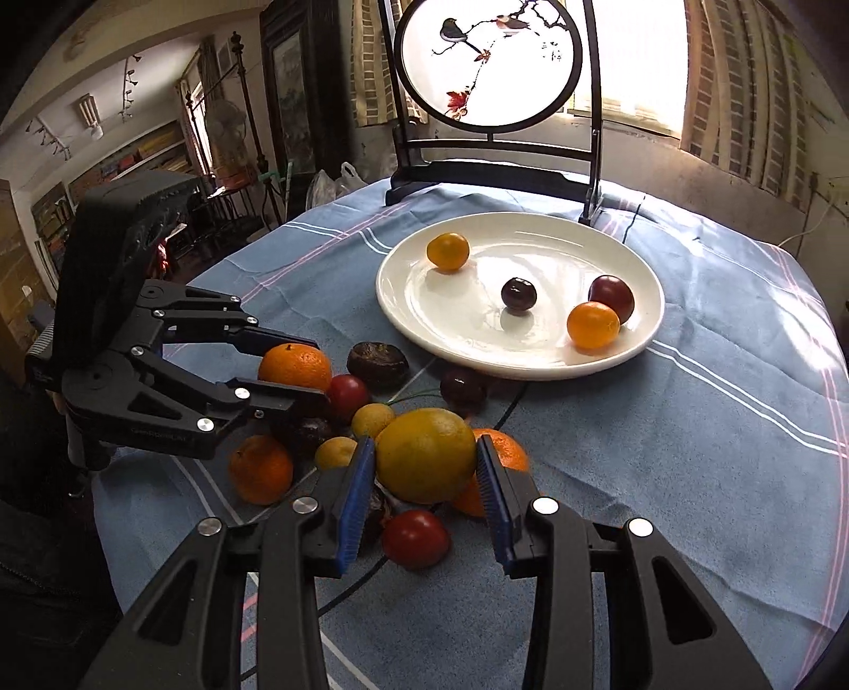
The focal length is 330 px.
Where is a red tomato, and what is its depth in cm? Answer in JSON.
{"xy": [417, 540], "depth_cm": 13.1}
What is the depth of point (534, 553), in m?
0.062
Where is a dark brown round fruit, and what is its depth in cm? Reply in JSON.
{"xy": [381, 365], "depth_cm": 21.4}
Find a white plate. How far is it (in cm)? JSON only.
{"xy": [455, 315], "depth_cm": 26.9}
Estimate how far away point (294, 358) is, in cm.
16.8
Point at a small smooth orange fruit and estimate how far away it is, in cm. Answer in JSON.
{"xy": [446, 250], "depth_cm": 30.0}
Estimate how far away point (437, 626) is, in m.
0.115
